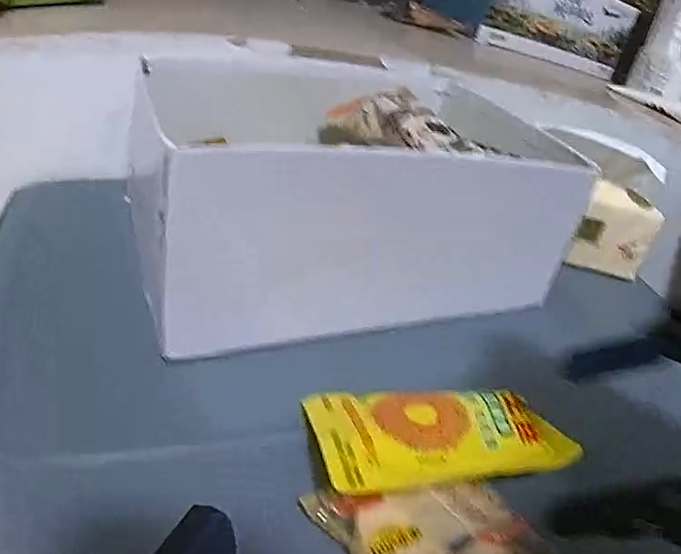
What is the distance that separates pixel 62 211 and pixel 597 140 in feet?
1.457

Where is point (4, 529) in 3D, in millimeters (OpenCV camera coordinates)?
(-152, 98, 193)

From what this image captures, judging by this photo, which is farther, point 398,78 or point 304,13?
point 304,13

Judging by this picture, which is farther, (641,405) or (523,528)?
(641,405)

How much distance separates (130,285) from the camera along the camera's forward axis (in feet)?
1.147

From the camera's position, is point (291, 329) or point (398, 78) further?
point (398, 78)

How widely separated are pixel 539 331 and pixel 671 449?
128mm

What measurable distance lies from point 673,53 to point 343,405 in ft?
2.839

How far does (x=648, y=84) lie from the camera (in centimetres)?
81.1

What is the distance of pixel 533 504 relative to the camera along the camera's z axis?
0.252 meters

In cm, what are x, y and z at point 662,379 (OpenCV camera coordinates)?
(23.7, 7.4, 36.5)

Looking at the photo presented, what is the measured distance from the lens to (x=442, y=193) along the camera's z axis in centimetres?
31.2

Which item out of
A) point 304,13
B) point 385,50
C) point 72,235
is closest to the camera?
point 72,235

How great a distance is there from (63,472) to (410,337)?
22.2 cm

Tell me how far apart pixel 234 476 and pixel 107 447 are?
0.210 ft

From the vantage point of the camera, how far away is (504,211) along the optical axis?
34.2 centimetres

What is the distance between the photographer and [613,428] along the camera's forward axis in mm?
312

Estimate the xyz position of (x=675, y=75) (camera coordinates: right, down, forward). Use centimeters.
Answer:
(53.3, -35.8, 77.9)

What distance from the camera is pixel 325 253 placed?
30.2 centimetres

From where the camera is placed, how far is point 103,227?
404 millimetres

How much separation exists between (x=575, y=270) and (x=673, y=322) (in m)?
0.242

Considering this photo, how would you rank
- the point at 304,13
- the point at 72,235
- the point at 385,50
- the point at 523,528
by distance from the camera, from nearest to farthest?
the point at 523,528
the point at 72,235
the point at 385,50
the point at 304,13

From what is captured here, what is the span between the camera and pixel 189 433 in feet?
0.852
